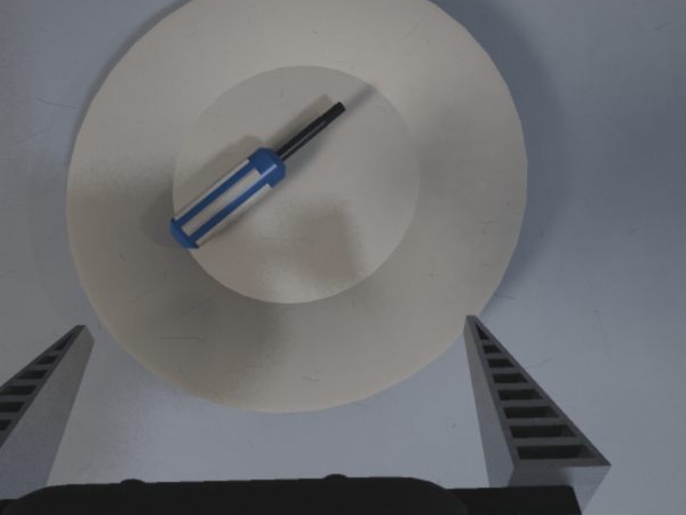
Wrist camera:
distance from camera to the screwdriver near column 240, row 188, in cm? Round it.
~19 cm
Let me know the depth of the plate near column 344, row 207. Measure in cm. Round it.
~20 cm
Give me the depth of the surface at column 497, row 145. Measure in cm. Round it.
~19 cm
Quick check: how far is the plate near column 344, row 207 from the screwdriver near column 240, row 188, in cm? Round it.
~4 cm
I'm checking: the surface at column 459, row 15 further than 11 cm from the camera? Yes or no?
Yes
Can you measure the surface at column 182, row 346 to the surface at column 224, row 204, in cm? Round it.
~5 cm
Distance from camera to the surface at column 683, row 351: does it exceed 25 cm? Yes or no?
No
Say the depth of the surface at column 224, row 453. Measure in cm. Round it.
~20 cm
